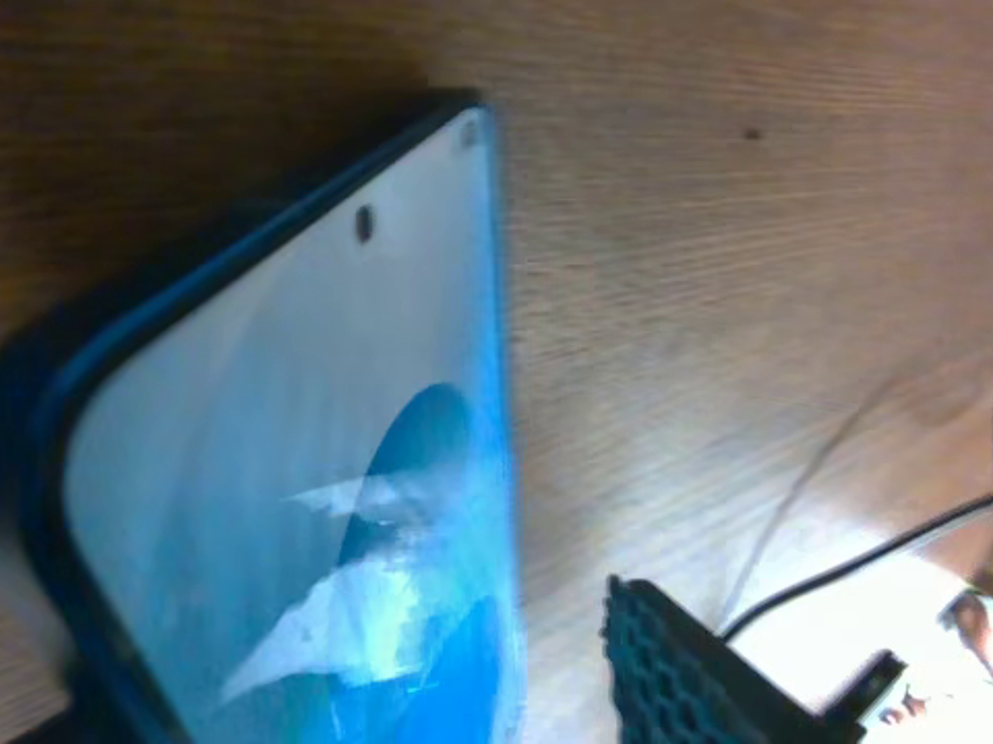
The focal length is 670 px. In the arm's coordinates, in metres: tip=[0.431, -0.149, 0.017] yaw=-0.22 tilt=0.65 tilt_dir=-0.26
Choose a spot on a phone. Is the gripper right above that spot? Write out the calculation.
Phone: pixel (228, 484)
Spot straight below the gripper: (413, 567)
Gap right in the picture ≈ -0.025 m
Gap up in the picture ≈ 0.029 m
Picture right, in the arm's axes = (cos(yaw), sin(yaw)) = (cos(-0.22), sin(-0.22)) = (0.976, -0.218)
Picture up, in the arm's axes = (-sin(yaw), cos(yaw)) = (0.218, 0.976)
Move = gap right · picture right + gap up · picture up = -0.025 · (0.976, -0.218) + 0.029 · (0.218, 0.976) = (-0.018, 0.034) m
Goal = tip + move = (0.431, -0.149) + (-0.018, 0.034) = (0.413, -0.115) m
Length of the move = √((-0.018)² + 0.034²) = 0.038 m
Lined up (within 0.02 m)? 0.038 ≥ 0.02, so no
